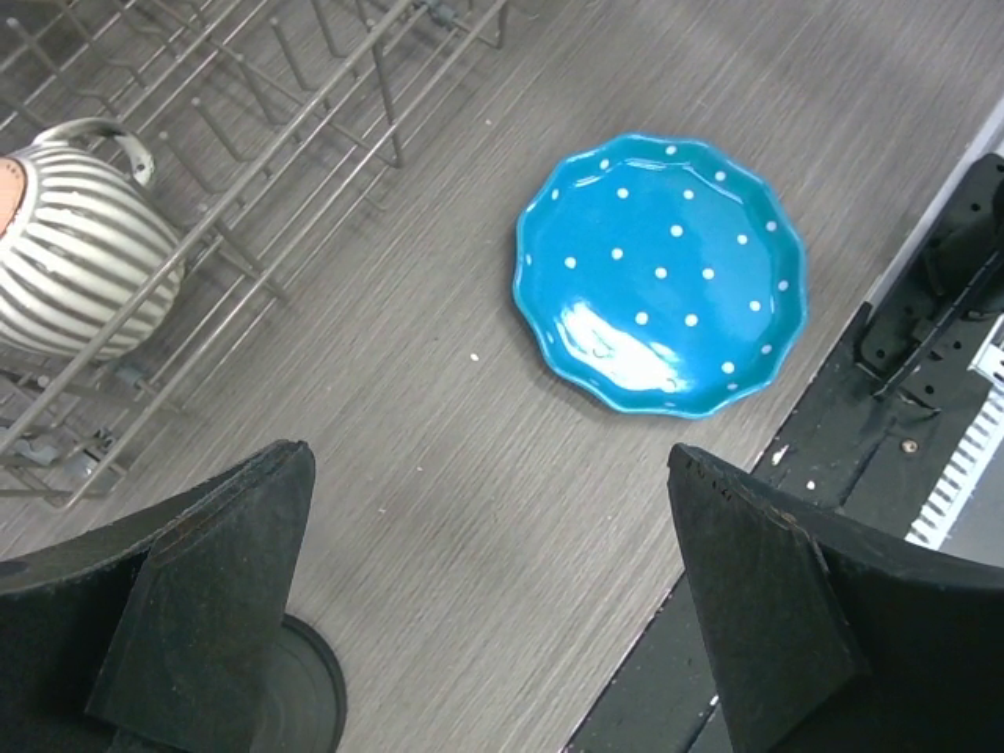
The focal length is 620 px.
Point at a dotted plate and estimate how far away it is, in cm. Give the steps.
Position in the image: (661, 281)
Edge pixels: (516, 262), (805, 288)
Size in pixels = sqrt((805 - 516)^2 + (288 - 262)^2) = 290 px
Actual size: about 19.3 cm
Depth = focal length * actual size / size in pixels = 620 * 19.3 / 290 = 41.3 cm
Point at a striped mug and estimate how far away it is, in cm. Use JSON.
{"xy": [85, 236], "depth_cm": 26.9}
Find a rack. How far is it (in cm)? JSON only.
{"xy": [287, 129], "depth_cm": 26.6}
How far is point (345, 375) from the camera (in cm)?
39.7
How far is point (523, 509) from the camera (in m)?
0.39
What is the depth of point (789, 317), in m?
0.41
